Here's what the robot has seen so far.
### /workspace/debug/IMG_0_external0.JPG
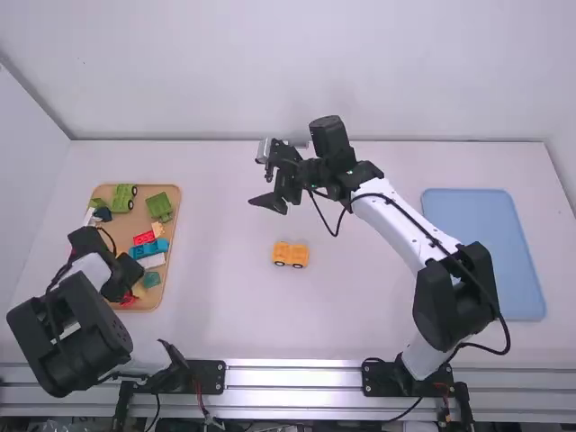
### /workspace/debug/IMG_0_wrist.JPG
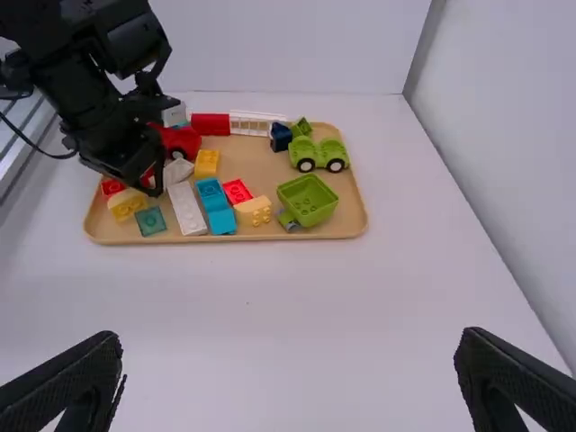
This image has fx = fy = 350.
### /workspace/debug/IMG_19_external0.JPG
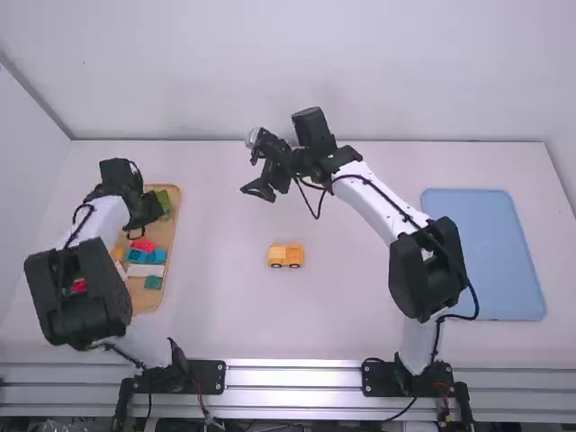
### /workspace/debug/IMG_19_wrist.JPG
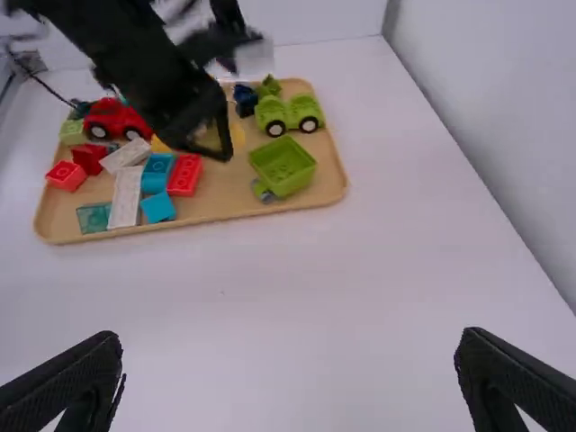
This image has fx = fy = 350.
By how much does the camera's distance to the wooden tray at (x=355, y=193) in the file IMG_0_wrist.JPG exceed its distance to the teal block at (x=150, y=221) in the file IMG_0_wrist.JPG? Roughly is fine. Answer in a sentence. I'd say 8 centimetres.
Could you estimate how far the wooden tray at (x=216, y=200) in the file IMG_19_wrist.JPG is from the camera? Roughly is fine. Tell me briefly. Maybe 44 centimetres.
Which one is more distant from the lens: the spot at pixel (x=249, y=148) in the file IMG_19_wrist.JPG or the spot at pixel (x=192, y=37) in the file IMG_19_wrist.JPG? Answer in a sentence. It's the spot at pixel (x=249, y=148) in the file IMG_19_wrist.JPG.
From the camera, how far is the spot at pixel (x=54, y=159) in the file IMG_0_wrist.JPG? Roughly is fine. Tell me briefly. About 55 centimetres from the camera.
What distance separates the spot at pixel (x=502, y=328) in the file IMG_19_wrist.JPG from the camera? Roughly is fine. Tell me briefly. Roughly 34 centimetres.
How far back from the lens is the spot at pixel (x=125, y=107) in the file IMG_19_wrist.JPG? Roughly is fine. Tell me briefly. Somewhere near 51 centimetres.
